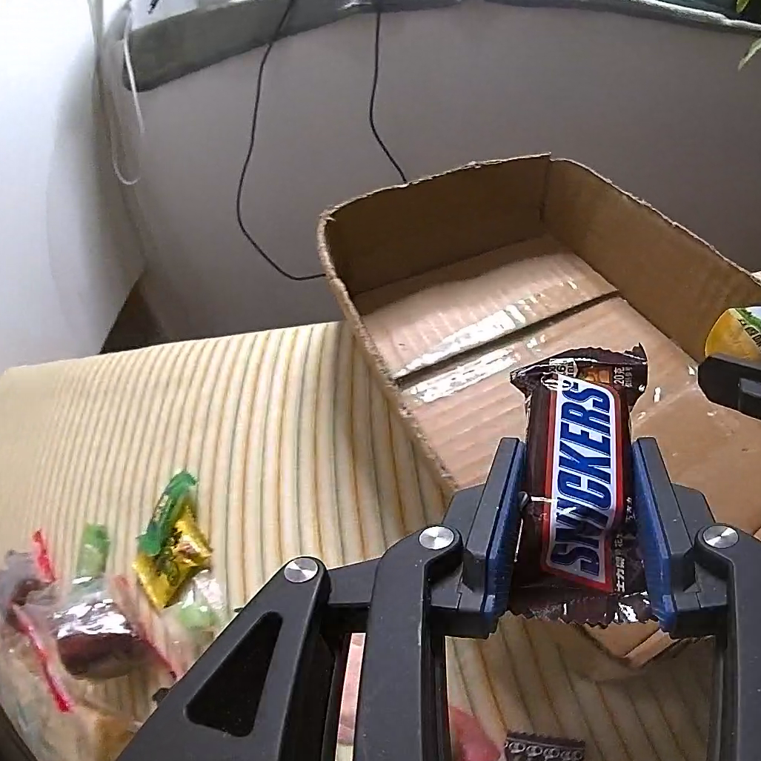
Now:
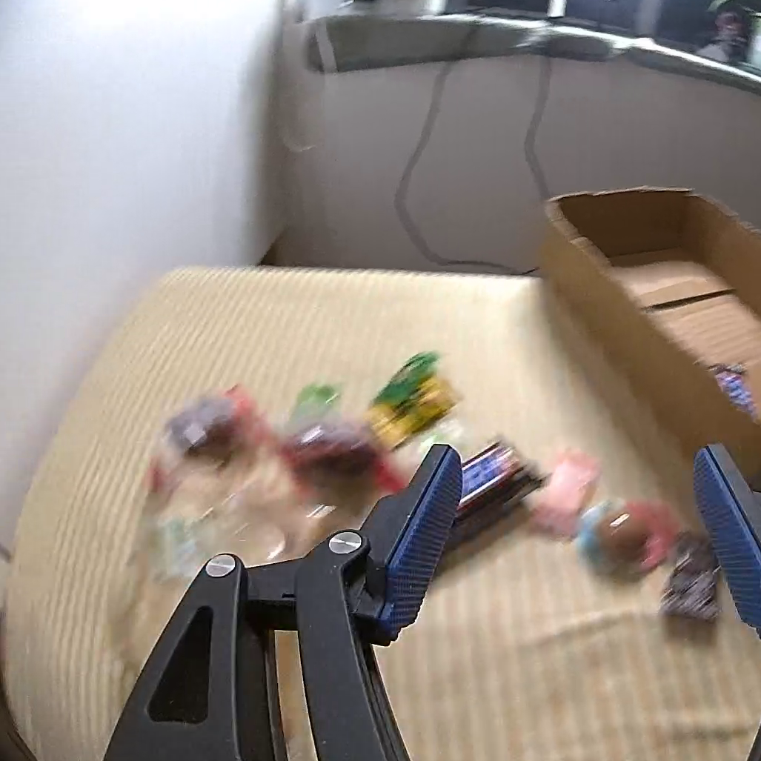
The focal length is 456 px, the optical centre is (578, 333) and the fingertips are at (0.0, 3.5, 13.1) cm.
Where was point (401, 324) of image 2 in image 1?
[172, 425]
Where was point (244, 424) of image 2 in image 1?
[36, 590]
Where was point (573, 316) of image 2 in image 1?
[370, 377]
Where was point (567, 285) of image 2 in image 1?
[355, 335]
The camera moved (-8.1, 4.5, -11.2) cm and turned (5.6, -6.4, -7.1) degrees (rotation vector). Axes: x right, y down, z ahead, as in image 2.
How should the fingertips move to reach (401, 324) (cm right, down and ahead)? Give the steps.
In image 1: (172, 425)
Lens distortion: too large to triangulate
Depth by eye: about 29.5 cm
Right of the camera: about -12.1 cm
Down from the camera: about -0.6 cm
From the fingertips = (right, down, depth) - fingertips = (-12.1, -0.6, 29.5) - (0.0, 3.5, 13.1) = (-12.1, -4.1, 16.4) cm
Would the fingertips close on that exact spot? no
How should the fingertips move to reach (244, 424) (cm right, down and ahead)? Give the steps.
In image 1: (36, 590)
Lens distortion: too large to triangulate
Depth by eye: about 19.5 cm
Right of the camera: about -18.1 cm
Down from the camera: about 4.9 cm
From the fingertips = (right, down, depth) - fingertips = (-18.1, 4.9, 19.5) - (0.0, 3.5, 13.1) = (-18.1, 1.4, 6.4) cm
Would the fingertips close on that exact spot? no
